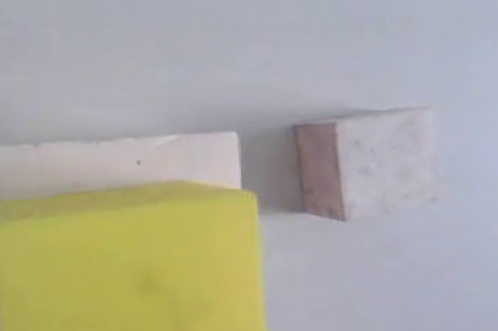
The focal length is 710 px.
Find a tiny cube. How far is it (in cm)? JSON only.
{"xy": [368, 164], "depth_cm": 27.2}
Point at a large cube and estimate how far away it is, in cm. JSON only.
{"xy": [129, 288], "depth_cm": 15.5}
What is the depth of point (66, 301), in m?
0.152
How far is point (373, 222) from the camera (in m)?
0.319
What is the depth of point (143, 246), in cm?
15.4
